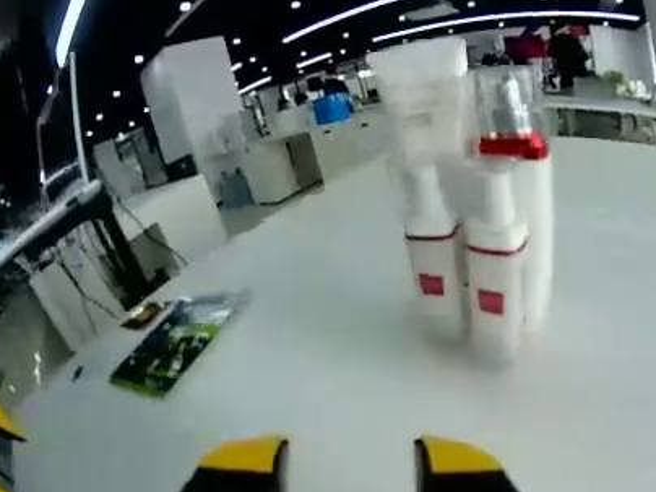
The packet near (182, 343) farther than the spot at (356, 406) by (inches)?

Around 4.5 in.

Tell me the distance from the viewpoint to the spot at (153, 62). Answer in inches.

Around 154.1 in.

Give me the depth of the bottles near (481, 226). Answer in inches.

Around 6.0 in.

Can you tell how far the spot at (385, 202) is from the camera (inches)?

Around 20.0 in.

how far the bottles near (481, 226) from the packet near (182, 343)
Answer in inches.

Around 11.0 in.

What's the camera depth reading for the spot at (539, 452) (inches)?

Around 4.7 in.

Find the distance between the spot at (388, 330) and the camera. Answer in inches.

Around 9.5 in.

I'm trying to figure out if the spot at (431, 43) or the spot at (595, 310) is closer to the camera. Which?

The spot at (431, 43).

